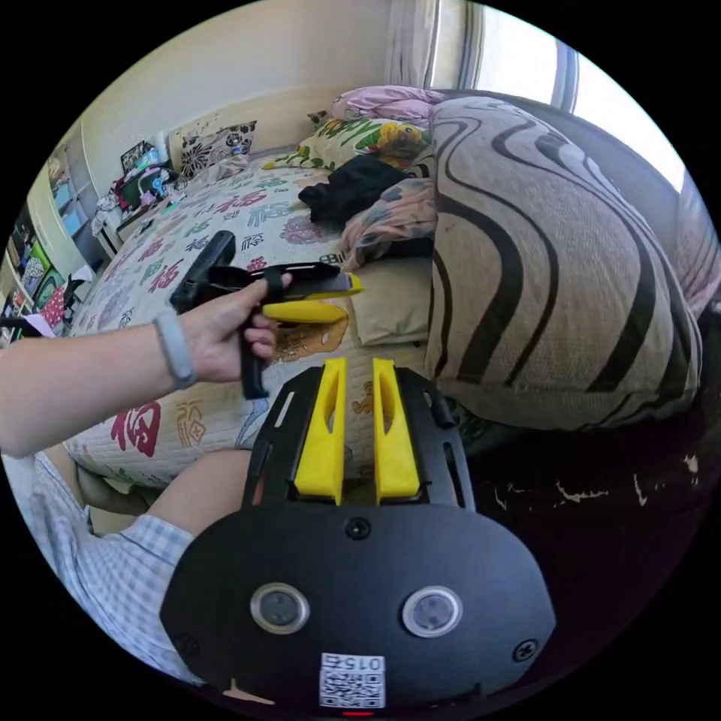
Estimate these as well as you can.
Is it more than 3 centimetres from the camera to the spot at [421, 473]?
yep
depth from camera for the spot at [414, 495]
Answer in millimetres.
about 59 millimetres
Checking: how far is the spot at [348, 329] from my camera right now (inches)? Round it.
about 14 inches
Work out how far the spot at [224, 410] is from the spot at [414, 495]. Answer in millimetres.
about 319 millimetres
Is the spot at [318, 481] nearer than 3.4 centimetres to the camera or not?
nope
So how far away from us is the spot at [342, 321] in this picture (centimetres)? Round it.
about 36 centimetres
